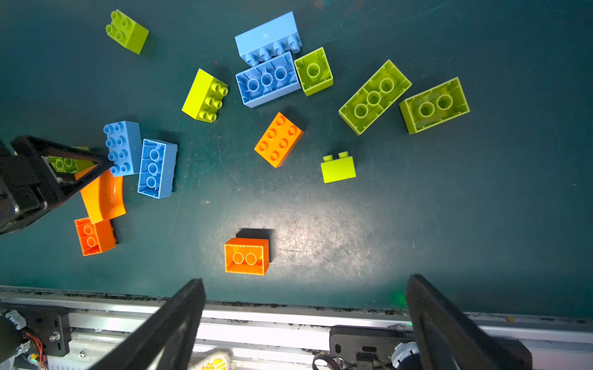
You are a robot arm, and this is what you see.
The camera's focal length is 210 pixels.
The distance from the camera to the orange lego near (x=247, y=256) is 240 mm.
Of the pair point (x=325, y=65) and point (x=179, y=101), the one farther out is point (x=179, y=101).
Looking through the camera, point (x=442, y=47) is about 209 mm away.
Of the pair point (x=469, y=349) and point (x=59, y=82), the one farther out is point (x=59, y=82).
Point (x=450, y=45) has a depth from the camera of 208 mm.
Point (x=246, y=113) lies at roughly 251 mm from the camera.
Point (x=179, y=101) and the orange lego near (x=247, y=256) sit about 200 mm from each other.
